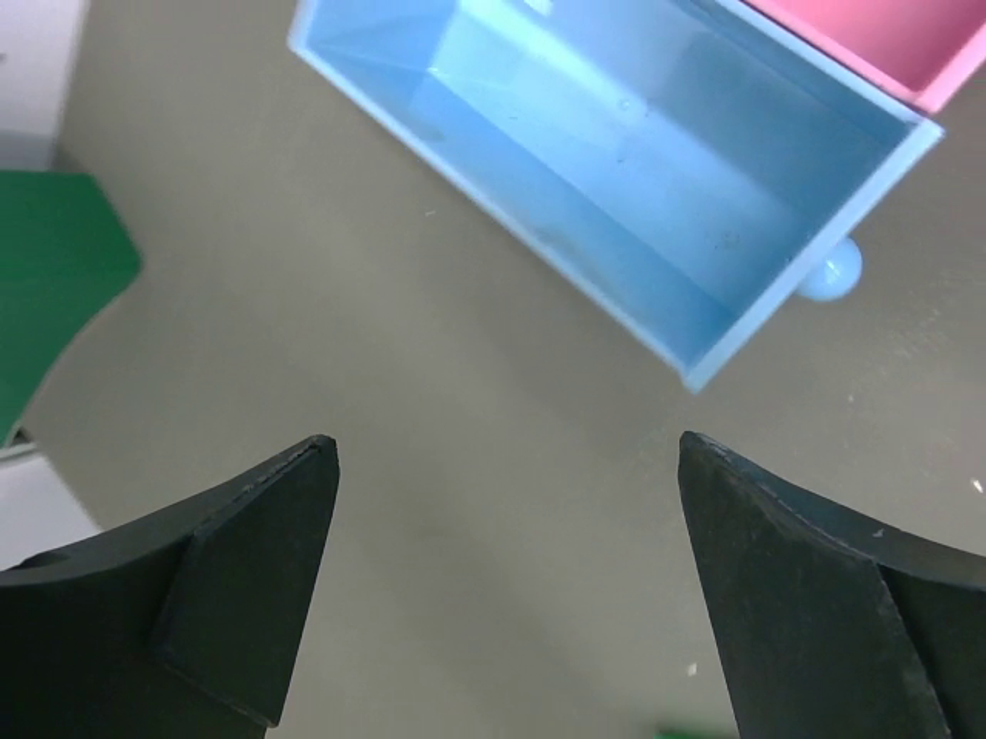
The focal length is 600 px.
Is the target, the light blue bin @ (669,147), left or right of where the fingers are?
That's right.
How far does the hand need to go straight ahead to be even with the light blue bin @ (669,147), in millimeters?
Close to 115mm.
